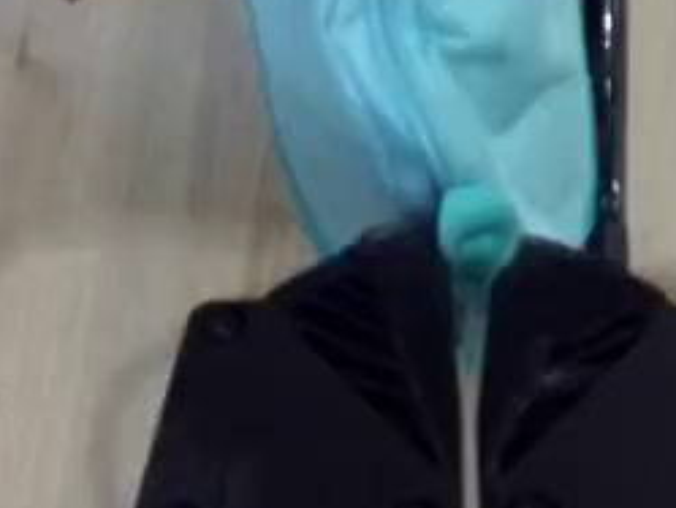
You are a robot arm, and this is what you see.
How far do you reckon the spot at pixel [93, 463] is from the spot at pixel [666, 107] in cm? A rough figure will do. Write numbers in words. twenty centimetres
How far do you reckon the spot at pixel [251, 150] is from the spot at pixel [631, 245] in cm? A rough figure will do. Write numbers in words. eleven centimetres
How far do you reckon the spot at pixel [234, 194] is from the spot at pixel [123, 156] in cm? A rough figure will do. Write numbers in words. three centimetres
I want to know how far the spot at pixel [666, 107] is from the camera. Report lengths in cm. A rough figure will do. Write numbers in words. twenty-eight centimetres
